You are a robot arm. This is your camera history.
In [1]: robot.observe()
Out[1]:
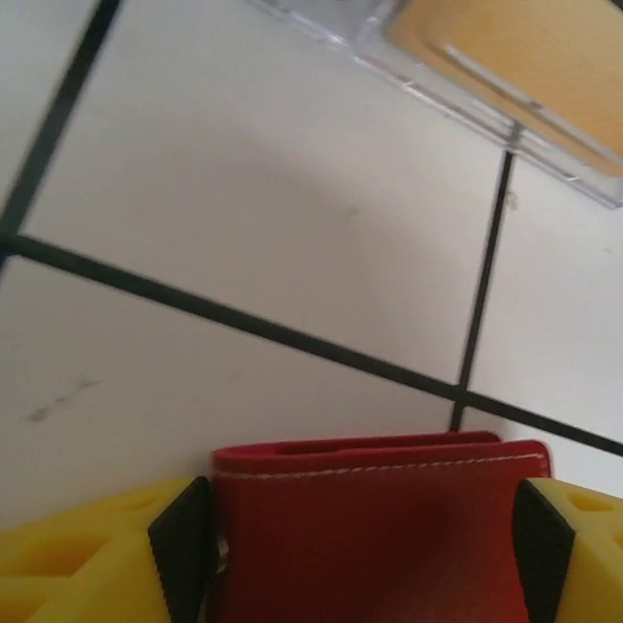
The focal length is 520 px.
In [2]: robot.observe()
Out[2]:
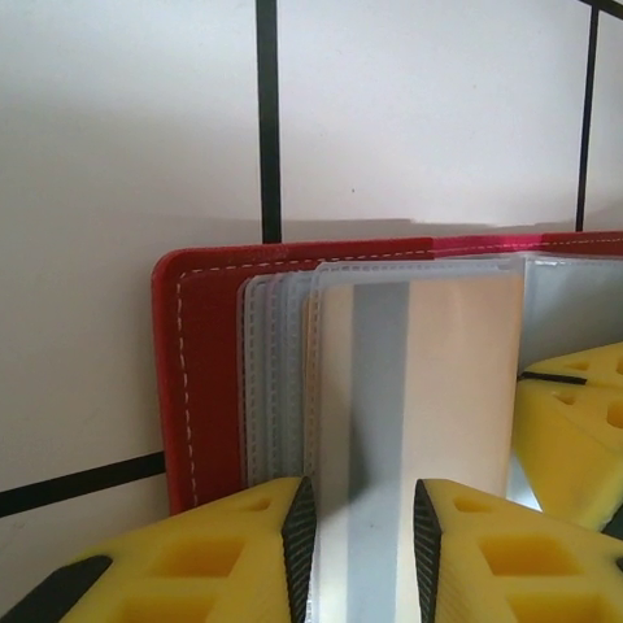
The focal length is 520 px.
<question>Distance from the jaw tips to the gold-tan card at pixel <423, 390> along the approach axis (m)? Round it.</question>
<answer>0.02 metres</answer>
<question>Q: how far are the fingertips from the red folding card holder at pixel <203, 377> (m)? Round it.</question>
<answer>0.04 metres</answer>
